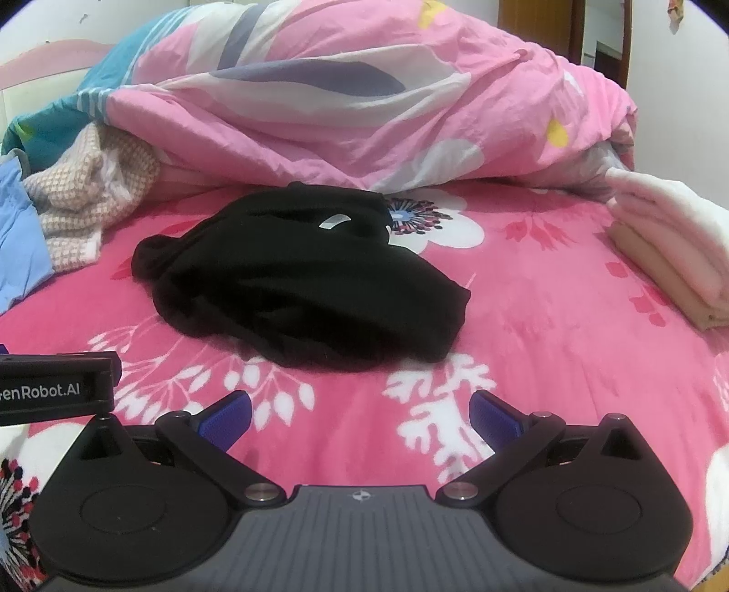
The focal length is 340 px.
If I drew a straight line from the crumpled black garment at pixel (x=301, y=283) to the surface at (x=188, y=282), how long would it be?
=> Approx. 0.091 m.
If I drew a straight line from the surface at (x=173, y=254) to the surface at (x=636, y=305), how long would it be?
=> Approx. 0.441 m.
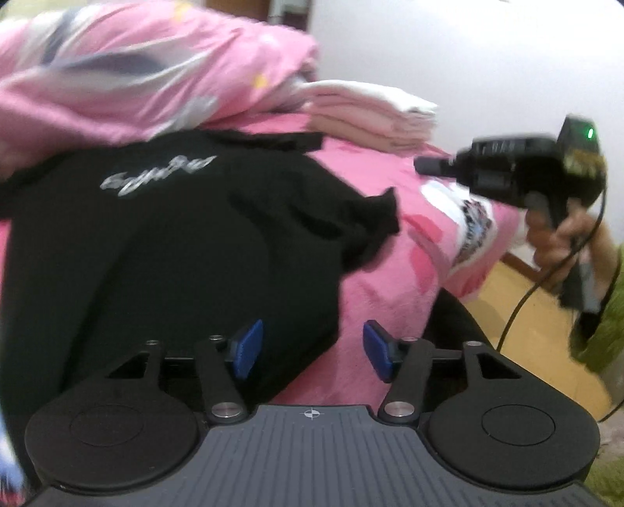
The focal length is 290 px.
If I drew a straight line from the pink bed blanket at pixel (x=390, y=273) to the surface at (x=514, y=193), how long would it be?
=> Approx. 0.127 m.
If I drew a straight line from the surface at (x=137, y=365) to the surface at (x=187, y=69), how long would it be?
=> Approx. 0.554 m.
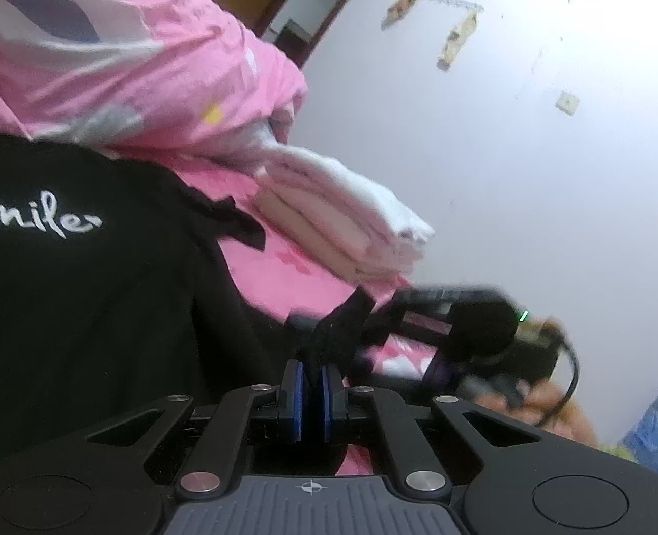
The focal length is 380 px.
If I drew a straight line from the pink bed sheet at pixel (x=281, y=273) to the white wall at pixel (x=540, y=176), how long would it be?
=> Approx. 1.172 m.
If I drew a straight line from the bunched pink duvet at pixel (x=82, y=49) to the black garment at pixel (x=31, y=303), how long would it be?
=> Approx. 0.344 m.
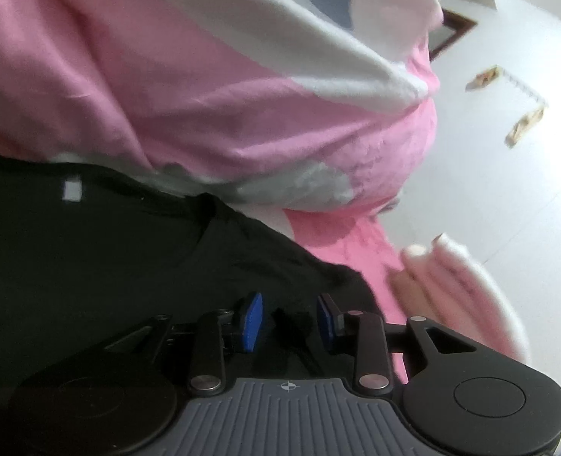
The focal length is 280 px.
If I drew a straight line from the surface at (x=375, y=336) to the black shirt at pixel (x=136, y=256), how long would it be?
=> Approx. 0.102 m.
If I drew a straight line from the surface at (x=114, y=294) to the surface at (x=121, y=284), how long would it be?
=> Approx. 0.006 m.
